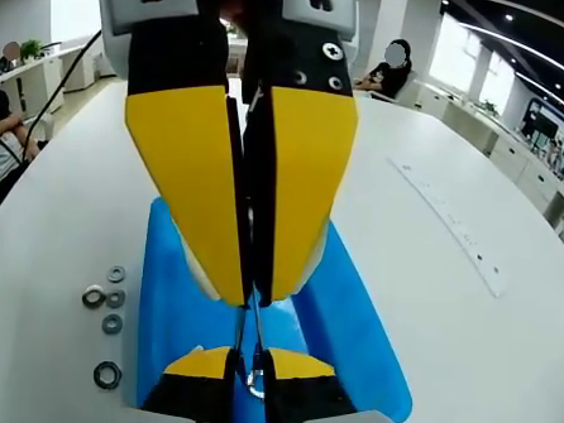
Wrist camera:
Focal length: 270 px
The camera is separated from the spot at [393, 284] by 222 millimeters.
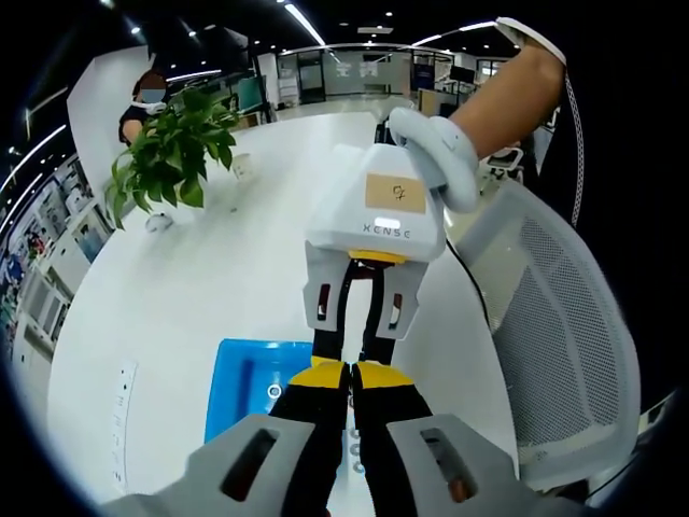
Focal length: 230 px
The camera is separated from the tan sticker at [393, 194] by 88 millimeters.
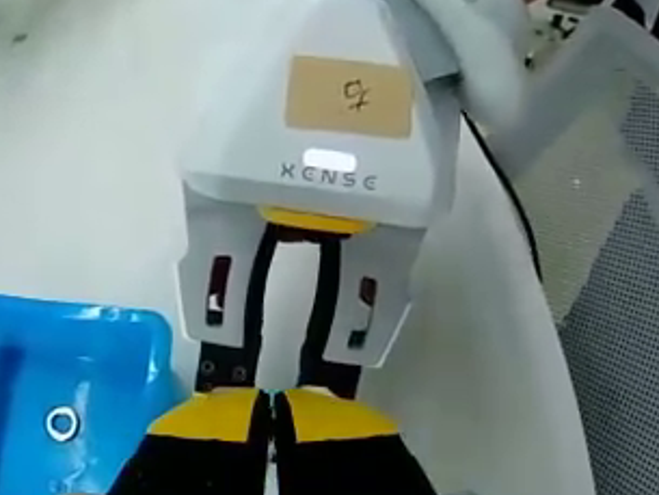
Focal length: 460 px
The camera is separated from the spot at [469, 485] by 209 millimeters.
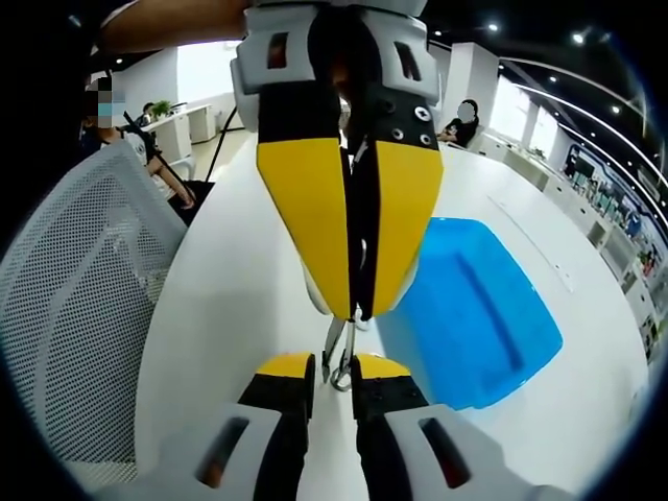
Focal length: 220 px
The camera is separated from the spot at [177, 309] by 159 millimeters.
